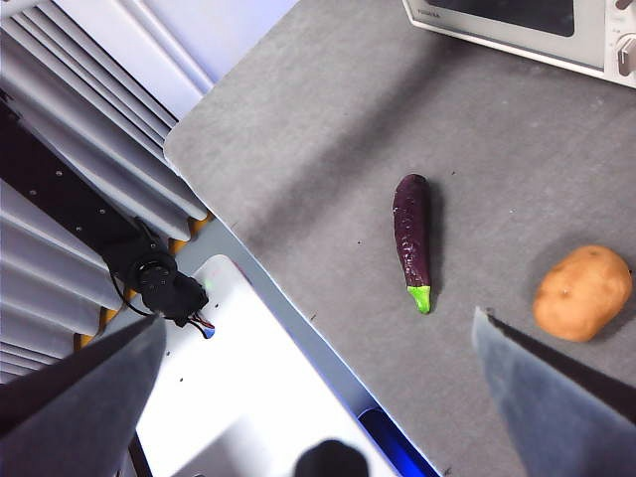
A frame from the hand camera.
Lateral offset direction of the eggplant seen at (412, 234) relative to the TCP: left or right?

Right

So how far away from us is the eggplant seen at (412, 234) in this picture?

49.4 cm

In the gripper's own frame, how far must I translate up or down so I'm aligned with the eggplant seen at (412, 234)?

Down 10.4 cm

